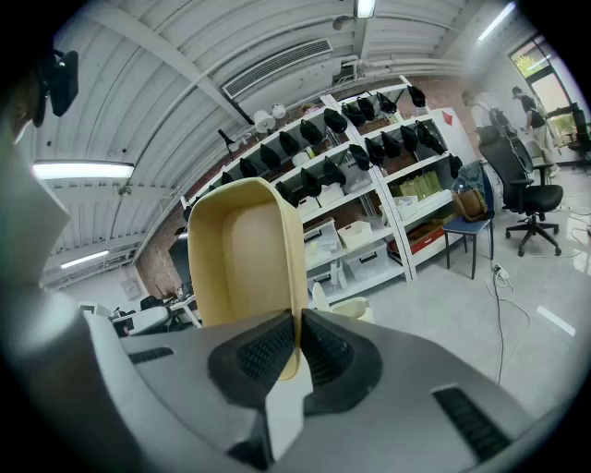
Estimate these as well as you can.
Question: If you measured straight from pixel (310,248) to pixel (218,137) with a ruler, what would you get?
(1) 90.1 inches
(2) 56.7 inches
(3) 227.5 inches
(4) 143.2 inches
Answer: (1) 90.1 inches

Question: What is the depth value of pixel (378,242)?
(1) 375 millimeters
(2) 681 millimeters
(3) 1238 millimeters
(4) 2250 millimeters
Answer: (3) 1238 millimeters

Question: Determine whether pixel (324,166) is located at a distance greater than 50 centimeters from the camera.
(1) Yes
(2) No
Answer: (1) Yes

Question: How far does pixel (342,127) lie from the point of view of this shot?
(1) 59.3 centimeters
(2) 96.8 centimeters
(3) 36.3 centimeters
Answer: (2) 96.8 centimeters

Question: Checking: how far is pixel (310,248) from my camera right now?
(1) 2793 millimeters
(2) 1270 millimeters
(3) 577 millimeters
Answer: (2) 1270 millimeters

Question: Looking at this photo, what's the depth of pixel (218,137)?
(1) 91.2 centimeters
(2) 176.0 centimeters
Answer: (2) 176.0 centimeters

